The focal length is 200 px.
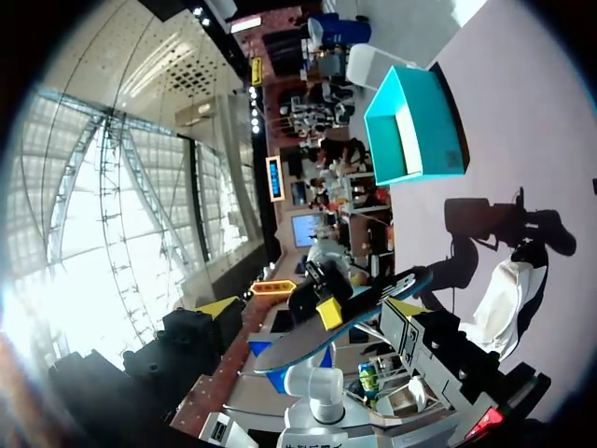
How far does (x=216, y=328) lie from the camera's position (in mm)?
71

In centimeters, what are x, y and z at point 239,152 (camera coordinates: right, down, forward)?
(-254.0, -270.5, 620.6)

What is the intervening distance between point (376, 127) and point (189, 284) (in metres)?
5.448

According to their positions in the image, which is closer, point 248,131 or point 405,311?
point 405,311

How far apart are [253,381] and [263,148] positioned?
697.9 centimetres

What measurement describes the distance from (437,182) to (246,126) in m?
7.090

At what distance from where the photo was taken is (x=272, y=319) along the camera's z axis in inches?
167.20

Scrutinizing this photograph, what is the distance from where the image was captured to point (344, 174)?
2748mm

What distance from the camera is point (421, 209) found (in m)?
0.650

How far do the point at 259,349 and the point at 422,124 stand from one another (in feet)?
5.611

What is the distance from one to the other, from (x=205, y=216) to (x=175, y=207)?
1.104 metres

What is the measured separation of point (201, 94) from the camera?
4259mm

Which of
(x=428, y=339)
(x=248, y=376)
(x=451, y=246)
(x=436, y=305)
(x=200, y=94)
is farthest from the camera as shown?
(x=200, y=94)

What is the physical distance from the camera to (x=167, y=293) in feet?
11.883

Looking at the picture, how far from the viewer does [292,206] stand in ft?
23.751

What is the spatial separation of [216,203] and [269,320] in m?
4.032

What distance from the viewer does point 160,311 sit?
3246 mm

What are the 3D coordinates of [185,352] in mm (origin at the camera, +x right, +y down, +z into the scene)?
(-48, 46, 52)

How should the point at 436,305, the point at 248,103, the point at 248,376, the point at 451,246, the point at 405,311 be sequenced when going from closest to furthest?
1. the point at 405,311
2. the point at 451,246
3. the point at 436,305
4. the point at 248,376
5. the point at 248,103

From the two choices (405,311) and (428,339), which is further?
(405,311)

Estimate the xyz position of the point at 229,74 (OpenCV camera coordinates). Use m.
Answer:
(-2.575, -4.901, 4.349)

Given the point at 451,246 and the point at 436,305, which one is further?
the point at 436,305

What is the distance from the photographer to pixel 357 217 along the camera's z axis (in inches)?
107.65
